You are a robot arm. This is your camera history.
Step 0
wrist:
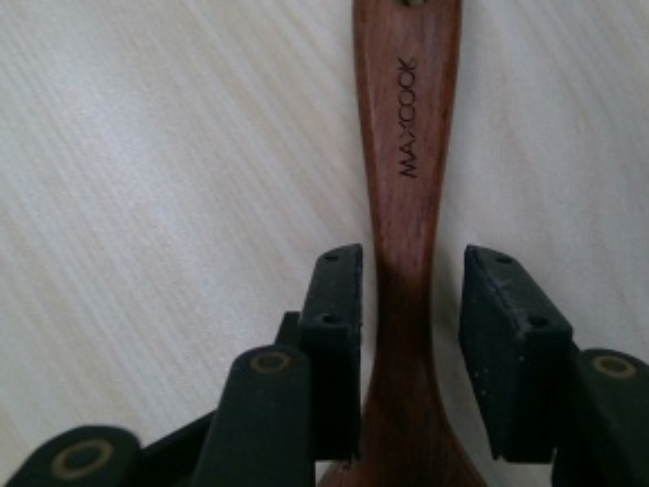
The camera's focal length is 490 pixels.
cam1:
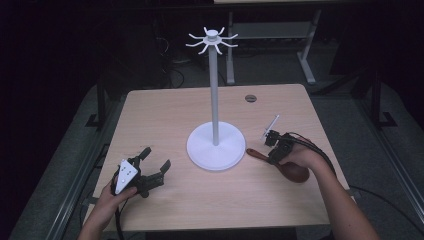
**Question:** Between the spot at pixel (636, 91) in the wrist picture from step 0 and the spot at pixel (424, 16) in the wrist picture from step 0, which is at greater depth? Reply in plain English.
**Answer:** The spot at pixel (636, 91) in the wrist picture from step 0 is farther.

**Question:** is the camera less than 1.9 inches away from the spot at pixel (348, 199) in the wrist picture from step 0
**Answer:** No

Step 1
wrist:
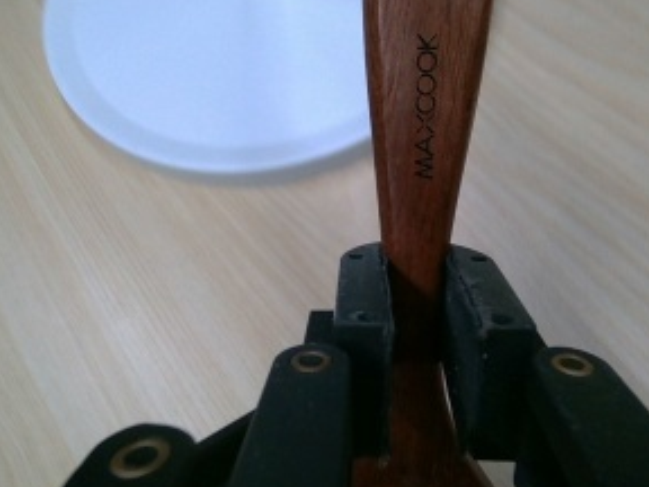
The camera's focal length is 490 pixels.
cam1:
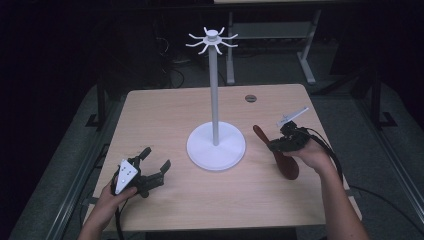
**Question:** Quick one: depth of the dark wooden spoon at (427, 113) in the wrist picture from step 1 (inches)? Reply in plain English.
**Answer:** The dark wooden spoon at (427, 113) in the wrist picture from step 1 sits about 3.3 inches away.

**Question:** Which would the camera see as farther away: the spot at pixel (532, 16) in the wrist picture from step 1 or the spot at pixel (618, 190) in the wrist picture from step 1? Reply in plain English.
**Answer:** The spot at pixel (532, 16) in the wrist picture from step 1 is further.

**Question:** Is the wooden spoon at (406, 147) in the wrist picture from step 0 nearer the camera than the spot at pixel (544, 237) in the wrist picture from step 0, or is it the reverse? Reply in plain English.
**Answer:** The wooden spoon at (406, 147) in the wrist picture from step 0.

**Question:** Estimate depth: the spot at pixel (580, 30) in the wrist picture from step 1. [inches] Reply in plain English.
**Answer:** 8.0 inches, roughly.

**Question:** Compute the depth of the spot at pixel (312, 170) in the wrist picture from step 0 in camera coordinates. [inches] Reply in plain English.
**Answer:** Estimated at 4.8 inches.

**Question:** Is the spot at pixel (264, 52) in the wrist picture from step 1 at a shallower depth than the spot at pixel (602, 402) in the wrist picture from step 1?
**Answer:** No

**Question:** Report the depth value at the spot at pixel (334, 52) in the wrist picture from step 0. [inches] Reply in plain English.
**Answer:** Around 4.7 inches.

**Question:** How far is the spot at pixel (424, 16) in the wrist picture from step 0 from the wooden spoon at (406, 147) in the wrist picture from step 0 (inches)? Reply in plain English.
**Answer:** roughly 1.0 inches

